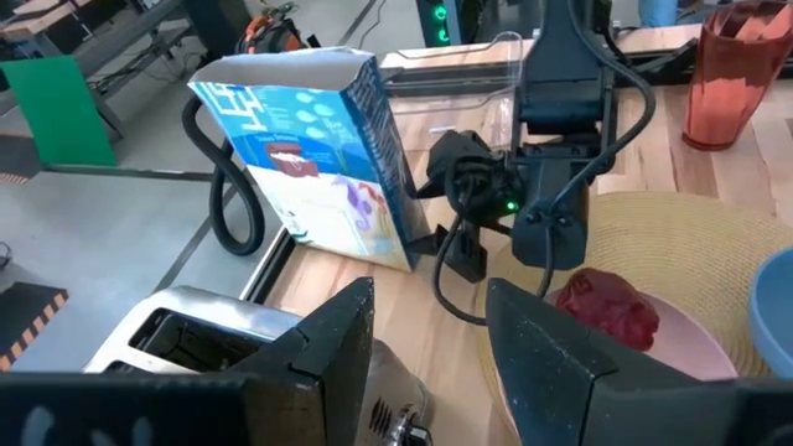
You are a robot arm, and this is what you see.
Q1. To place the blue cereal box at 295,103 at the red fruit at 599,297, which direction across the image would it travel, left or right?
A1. right

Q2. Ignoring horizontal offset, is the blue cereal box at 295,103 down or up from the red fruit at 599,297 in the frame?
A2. up

